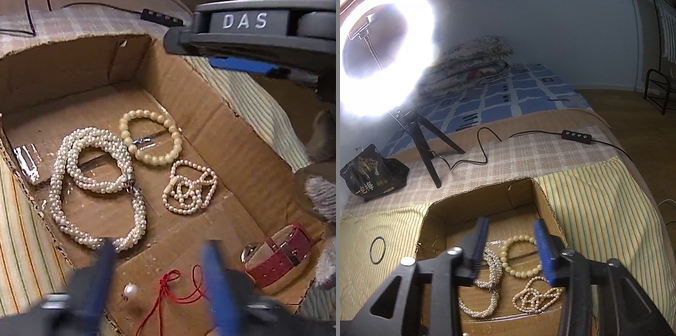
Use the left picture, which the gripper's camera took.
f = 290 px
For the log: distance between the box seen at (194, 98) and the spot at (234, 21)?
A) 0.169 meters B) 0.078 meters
A
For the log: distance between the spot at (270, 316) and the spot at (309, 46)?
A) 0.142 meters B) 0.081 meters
B
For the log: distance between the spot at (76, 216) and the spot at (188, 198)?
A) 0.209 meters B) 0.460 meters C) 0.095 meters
C
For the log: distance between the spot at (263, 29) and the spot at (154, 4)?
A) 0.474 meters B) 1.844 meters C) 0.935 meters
A
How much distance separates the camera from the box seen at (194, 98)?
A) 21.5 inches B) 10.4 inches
B
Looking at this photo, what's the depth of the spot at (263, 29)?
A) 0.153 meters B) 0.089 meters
B
